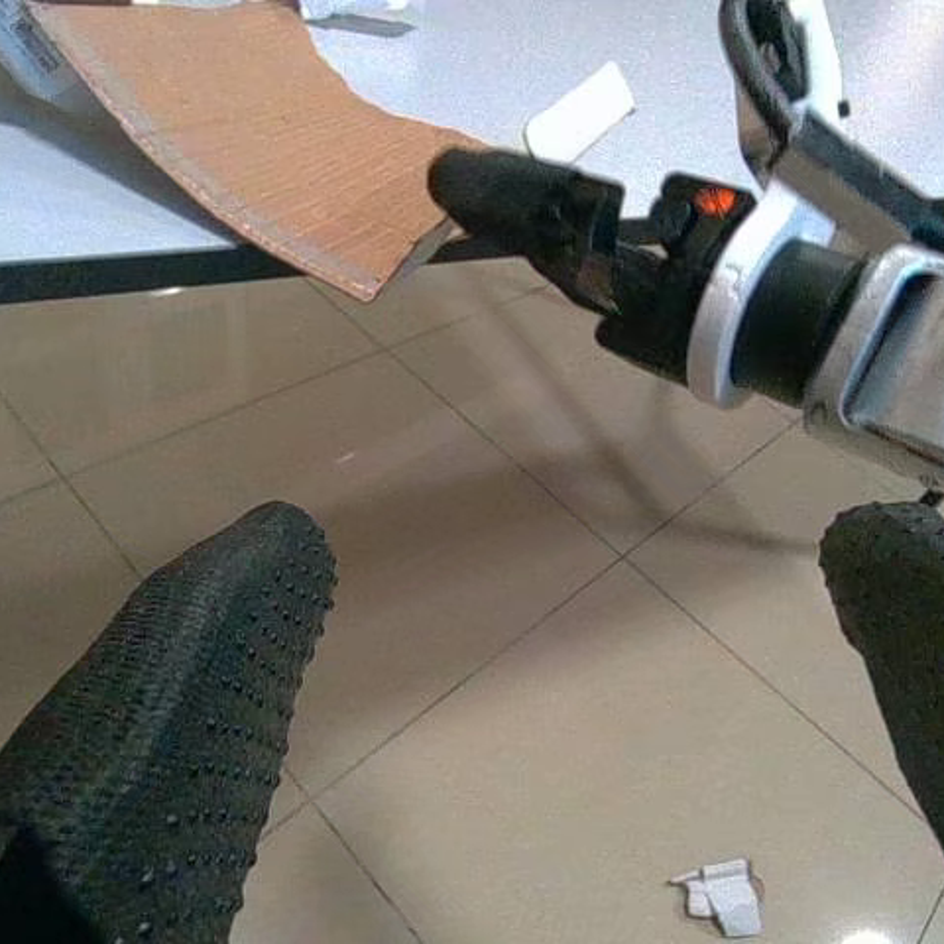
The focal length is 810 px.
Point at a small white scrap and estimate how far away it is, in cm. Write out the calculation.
Location: (716, 895)
Endpoints: (686, 911), (757, 894)
Size in pixels = sqrt((757 - 686)**2 + (911 - 894)**2) = 73 px
Physical size ~ 7.4 cm
Distance = focal length * physical size / size in pixels = 810 * 7.4 / 73 = 82.1 cm
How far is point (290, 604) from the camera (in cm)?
8.6
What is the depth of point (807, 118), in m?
0.160
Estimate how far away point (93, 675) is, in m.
0.065
